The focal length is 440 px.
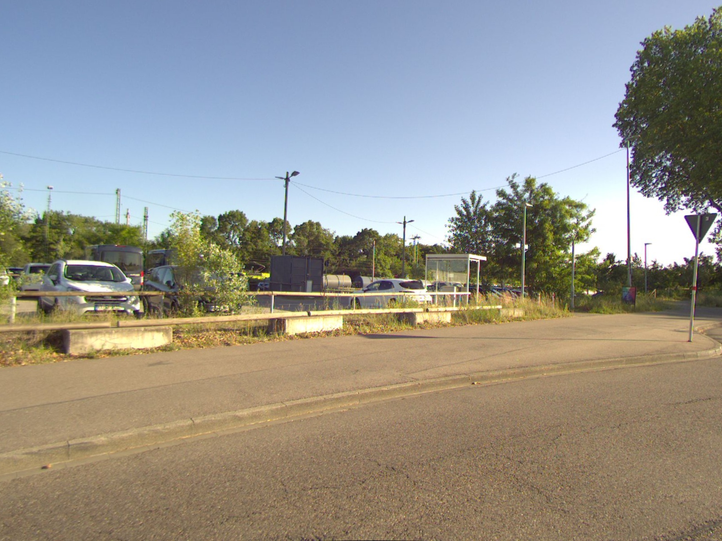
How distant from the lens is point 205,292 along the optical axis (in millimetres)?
11113

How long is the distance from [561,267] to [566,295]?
2259 mm

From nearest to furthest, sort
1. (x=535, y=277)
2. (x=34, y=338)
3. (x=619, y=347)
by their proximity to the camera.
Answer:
(x=34, y=338) < (x=619, y=347) < (x=535, y=277)

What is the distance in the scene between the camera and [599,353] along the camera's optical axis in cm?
834

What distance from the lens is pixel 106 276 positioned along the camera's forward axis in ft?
37.1

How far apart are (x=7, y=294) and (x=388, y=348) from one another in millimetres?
7647

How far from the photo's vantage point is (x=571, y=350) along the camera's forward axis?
8.51 m

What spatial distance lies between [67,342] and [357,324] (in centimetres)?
591

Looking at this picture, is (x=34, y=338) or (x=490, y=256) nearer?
(x=34, y=338)

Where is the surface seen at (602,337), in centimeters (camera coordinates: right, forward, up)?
(571, 1033, -152)

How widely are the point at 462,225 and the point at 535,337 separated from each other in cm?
1459

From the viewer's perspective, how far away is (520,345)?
908cm

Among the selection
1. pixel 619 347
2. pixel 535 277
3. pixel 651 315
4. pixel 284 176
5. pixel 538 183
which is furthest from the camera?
pixel 284 176

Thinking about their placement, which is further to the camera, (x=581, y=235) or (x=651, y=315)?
(x=581, y=235)

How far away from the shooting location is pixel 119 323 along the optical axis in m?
7.90

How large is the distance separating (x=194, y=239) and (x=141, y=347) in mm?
4340

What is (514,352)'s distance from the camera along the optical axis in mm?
8197

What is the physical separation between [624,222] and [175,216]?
2176 centimetres

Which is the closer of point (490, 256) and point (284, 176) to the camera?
point (490, 256)

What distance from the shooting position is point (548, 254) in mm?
24640

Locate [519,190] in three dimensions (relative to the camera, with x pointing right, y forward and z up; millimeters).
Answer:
(9080, 25226, 4405)

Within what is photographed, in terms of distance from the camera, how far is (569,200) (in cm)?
2208

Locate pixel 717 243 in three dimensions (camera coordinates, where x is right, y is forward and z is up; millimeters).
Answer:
(31084, 37833, 2258)
